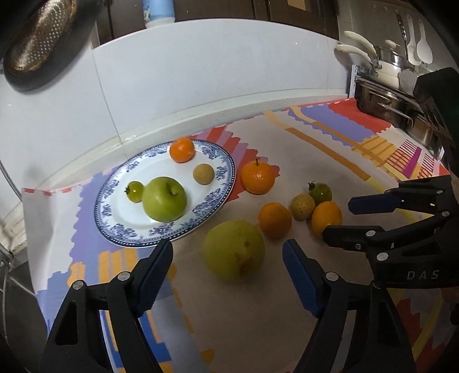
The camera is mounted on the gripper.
with the brown longan as reference, is the yellow-green pear up or down in the image
A) up B) down
=> B) down
Would a robot that picked up the pale yellow fruit at 303,207 and carried it to the orange at 181,149 need to move it farther from the camera or closer to the camera?
A) closer B) farther
=> B) farther
Horizontally, relative to the small green tomato at 135,191, is the pale yellow fruit at 303,207 left or right in the picture?
A) right B) left
=> A) right
does moving the green apple to the orange at 181,149 mean bringing it closer to the camera or farther from the camera?
A) closer B) farther
=> B) farther
Is the yellow-green pear more than 10 cm wide from edge to edge?
A) No B) Yes
=> A) No
Relative to the pale yellow fruit at 303,207, which way is the blue-patterned plate at 218,184 in the photo: right or left?
A) left B) right
=> A) left
Consider the pale yellow fruit at 303,207. Is the green apple to its right or its left in the image?
A) right B) left
=> B) left
